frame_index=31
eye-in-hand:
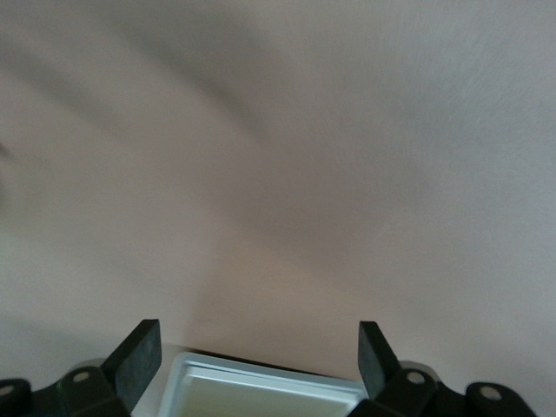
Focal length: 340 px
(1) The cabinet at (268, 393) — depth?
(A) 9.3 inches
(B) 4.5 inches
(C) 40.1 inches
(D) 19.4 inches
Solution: (D) 19.4 inches
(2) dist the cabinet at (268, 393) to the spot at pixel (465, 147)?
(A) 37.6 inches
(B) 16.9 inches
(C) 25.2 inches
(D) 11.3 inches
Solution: (B) 16.9 inches
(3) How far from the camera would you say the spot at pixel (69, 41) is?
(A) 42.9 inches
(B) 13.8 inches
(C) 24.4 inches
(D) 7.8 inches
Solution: (D) 7.8 inches
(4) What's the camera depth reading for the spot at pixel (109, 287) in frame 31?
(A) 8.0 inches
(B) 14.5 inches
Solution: (B) 14.5 inches
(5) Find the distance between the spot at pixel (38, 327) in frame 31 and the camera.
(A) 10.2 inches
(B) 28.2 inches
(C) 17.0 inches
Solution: (C) 17.0 inches
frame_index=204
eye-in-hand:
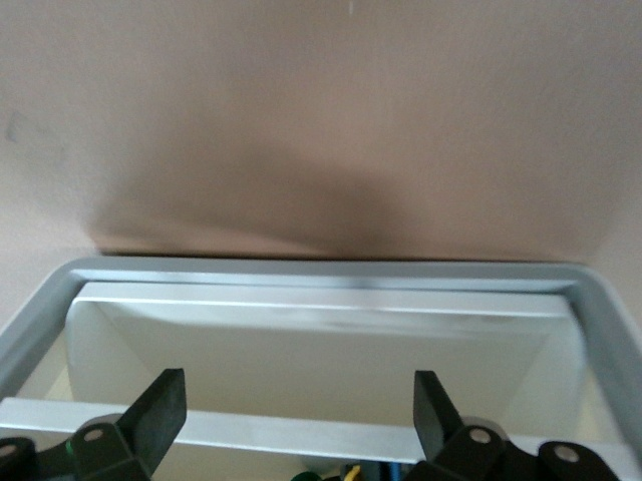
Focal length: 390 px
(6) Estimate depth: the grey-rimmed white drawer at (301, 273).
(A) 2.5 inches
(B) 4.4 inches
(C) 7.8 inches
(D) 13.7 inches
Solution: (C) 7.8 inches
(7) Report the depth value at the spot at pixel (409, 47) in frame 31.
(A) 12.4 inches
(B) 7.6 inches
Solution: (B) 7.6 inches
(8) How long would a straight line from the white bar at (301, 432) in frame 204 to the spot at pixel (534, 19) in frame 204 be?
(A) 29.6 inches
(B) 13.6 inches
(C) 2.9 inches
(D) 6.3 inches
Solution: (D) 6.3 inches
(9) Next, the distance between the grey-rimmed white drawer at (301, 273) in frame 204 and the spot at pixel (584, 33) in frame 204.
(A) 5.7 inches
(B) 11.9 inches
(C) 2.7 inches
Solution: (A) 5.7 inches
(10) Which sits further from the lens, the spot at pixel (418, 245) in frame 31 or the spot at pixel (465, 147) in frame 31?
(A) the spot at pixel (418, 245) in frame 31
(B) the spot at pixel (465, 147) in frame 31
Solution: (A) the spot at pixel (418, 245) in frame 31
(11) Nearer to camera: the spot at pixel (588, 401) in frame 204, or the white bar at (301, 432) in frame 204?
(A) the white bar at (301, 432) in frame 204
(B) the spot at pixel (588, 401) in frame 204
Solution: (A) the white bar at (301, 432) in frame 204
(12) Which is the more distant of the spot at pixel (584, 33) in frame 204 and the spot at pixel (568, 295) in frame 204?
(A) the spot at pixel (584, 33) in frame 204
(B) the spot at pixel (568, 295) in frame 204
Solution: (B) the spot at pixel (568, 295) in frame 204
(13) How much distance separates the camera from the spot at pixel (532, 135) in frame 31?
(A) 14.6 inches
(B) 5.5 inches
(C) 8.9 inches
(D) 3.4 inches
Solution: (C) 8.9 inches
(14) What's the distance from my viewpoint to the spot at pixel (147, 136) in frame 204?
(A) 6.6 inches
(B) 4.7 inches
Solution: (A) 6.6 inches
